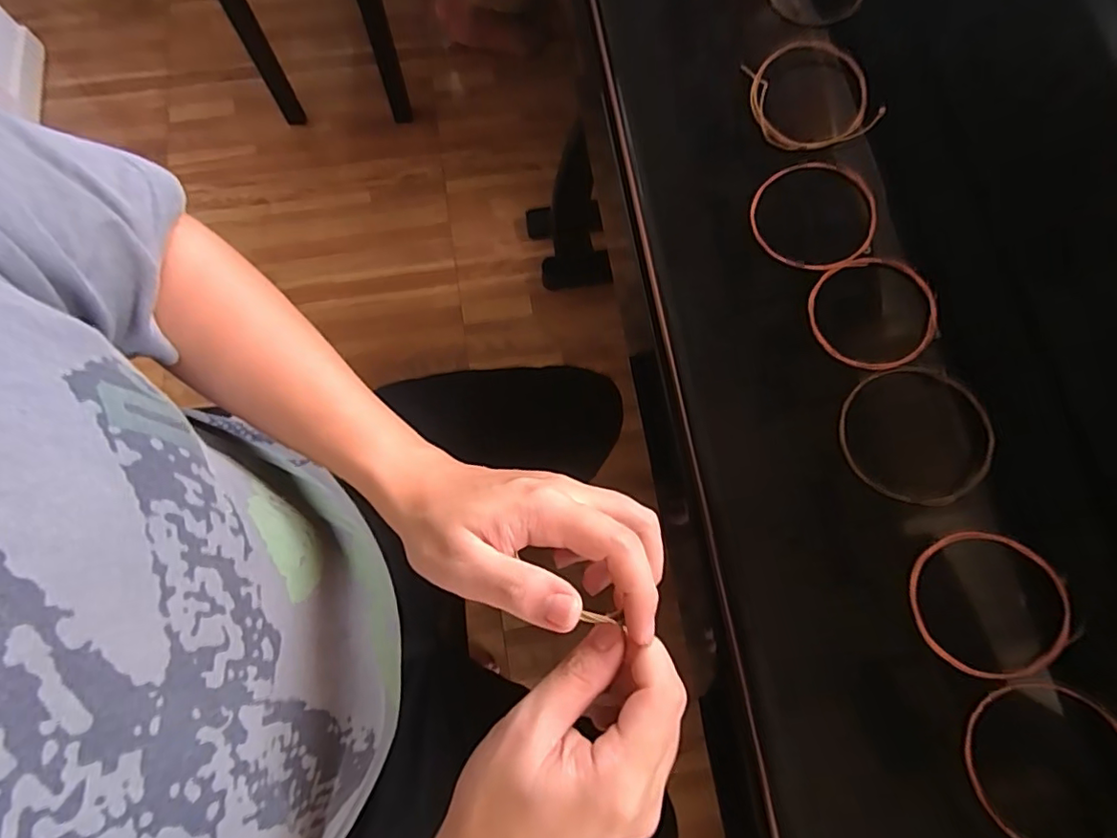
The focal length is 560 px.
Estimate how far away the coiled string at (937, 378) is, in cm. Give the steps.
Edge pixels: (837, 439), (996, 439)
Real span ~ 8.5 cm
Apparent span = 996 - 837 = 159 px
Distance = focal length * real span / apparent span = 560 * 8.5 / 159 = 29.9 cm
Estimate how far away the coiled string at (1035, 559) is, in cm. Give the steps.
Edge pixels: (908, 603), (1071, 603)
Real span ~ 8.3 cm
Apparent span = 1071 - 908 = 163 px
Distance = focal length * real span / apparent span = 560 * 8.3 / 163 = 28.5 cm
